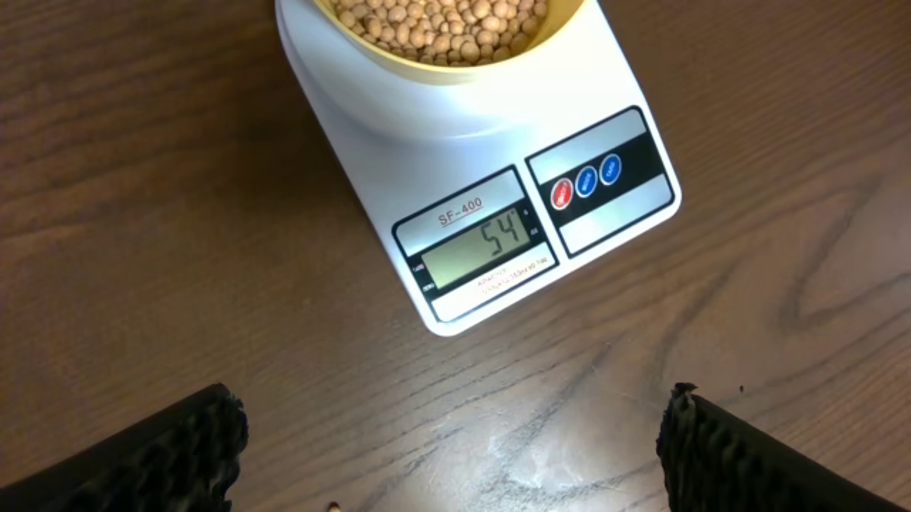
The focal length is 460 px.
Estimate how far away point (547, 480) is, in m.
0.245
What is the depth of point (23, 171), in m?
0.216
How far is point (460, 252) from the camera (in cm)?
22.3
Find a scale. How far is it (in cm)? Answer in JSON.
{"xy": [510, 171], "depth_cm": 22.5}
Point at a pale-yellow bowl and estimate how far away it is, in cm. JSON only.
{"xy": [432, 77], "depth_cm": 18.8}
